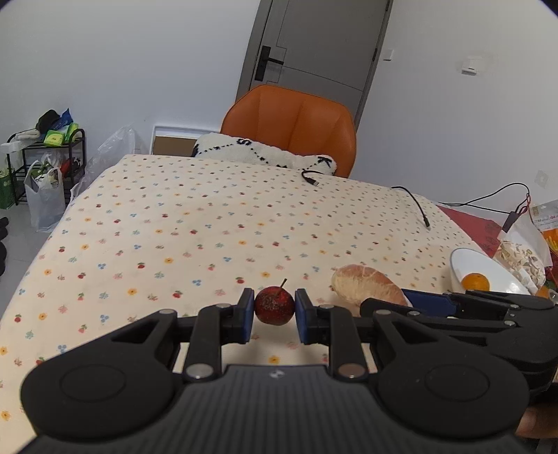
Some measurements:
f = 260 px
From where this photo was taken, how far away is the small red fruit at pixel x=274, y=306? A rough figure will do. Reply in plain English. Answer: Roughly 0.14 meters from the viewpoint.
From the camera, how far is the spot at pixel x=298, y=346? A rough figure will do. Reply in plain English. Answer: Estimated at 0.18 meters.
What distance is there between the small red fruit at pixel x=274, y=306 and the spot at pixel x=304, y=96? A rough figure will do. Reply in plain English. Answer: ~0.94 meters
nearer the camera? the spot at pixel x=460, y=269 or the spot at pixel x=251, y=115
Reply in plain English. Answer: the spot at pixel x=460, y=269
In this image, is the spot at pixel x=373, y=306 over 0.35 meters away from the camera? Answer: nope
Along the viewing direction, how far away is the spot at pixel x=304, y=96? A rough figure will do. Reply in plain English. Answer: It's roughly 0.89 meters from the lens.
depth from camera for the spot at pixel x=378, y=78
A rough figure will do. Reply in plain English. Answer: I'd say 1.47 meters.
The spot at pixel x=288, y=192 is how far from the camera? A rough figure will do. Reply in plain English. Answer: Close to 0.41 meters.
